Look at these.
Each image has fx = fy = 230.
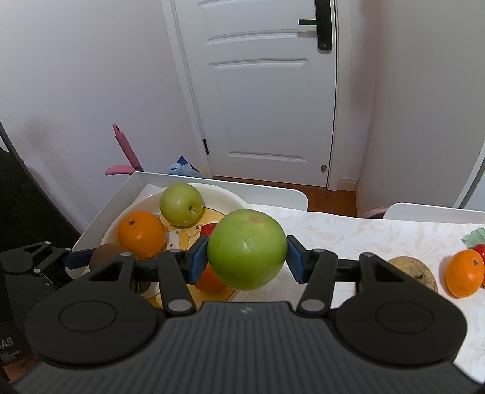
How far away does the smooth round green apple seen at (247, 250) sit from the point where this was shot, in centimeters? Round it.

Approx. 11 cm.

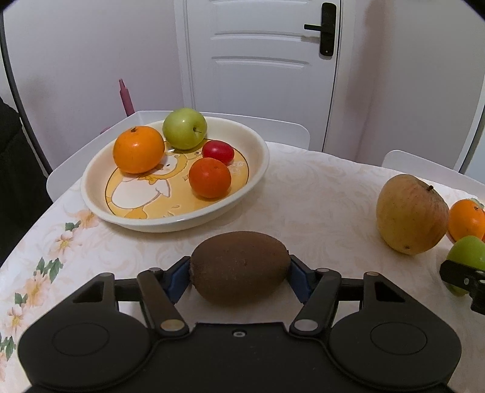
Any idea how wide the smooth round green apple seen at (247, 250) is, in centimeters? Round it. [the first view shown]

Approx. 4 cm.

